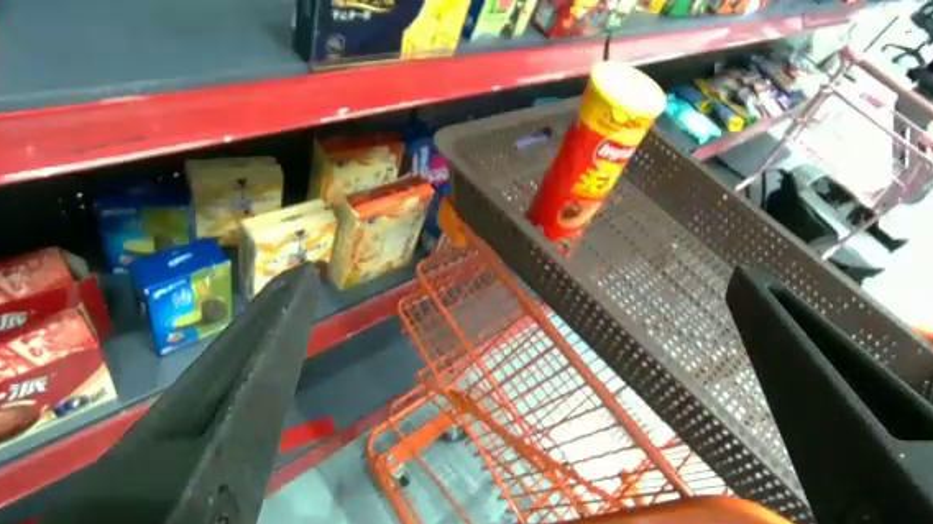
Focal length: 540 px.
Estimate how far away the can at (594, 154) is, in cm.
48.3
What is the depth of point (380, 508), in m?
1.064
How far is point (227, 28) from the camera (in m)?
0.429
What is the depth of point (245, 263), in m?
0.673
